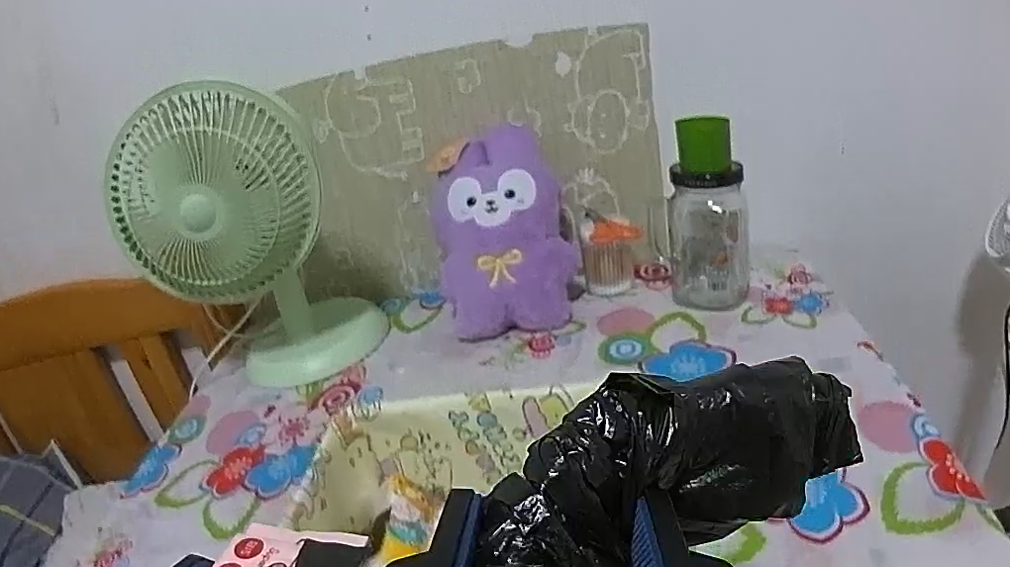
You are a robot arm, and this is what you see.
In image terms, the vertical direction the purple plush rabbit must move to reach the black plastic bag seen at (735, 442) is down.
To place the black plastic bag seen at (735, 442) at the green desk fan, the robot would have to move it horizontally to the left in the image.
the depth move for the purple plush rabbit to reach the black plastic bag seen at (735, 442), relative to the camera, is closer
